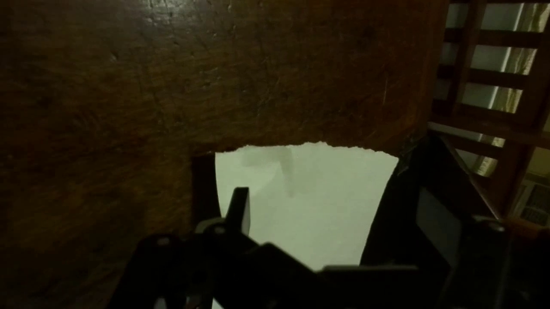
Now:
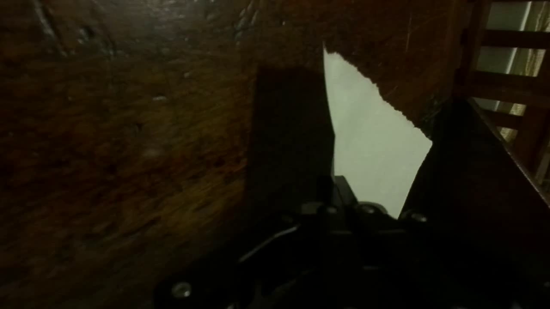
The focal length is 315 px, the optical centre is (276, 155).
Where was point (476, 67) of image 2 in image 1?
[462, 100]
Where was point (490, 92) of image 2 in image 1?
[474, 125]
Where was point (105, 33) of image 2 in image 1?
[186, 118]
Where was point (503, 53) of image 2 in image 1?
[486, 90]
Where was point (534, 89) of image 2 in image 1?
[513, 124]
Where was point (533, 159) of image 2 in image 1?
[511, 187]
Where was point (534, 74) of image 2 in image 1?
[513, 111]
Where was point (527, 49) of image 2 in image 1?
[507, 88]
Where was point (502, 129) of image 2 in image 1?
[484, 158]
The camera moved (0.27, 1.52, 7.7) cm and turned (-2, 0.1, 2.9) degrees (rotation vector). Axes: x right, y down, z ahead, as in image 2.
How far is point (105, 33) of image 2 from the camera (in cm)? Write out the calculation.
Same point in image 1: (186, 118)
Lens distortion: small
Corrected for the turn = (186, 118) rotated by (2, -0.1, -2.9) degrees = (183, 111)
Parallax in x = 183 - 105 = 78 px
Pixels from centre = 183 - 276 = -93 px
Depth = (focal length * move right - pixels from centre * move ahead) / parallax = (315 * 0.27 - (-93) * 7.7) / 78 = (85.05 - (-716.1)) / 78 = 801.15 / 78 = 10.3 cm
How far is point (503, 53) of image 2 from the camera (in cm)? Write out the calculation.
Same point in image 1: (486, 90)
Lens distortion: small
Corrected for the turn = (486, 90) rotated by (2, -0.1, -2.9) degrees = (483, 68)
Parallax in x = 483 - 503 = -20 px
Pixels from centre = 483 - 276 = 207 px
Depth = (focal length * move right - pixels from centre * move ahead) / parallax = (315 * 0.27 - 207 * 7.7) / (-20) = (85.05 - 1593.9) / (-20) = -1508.85 / (-20) = 75.4 cm
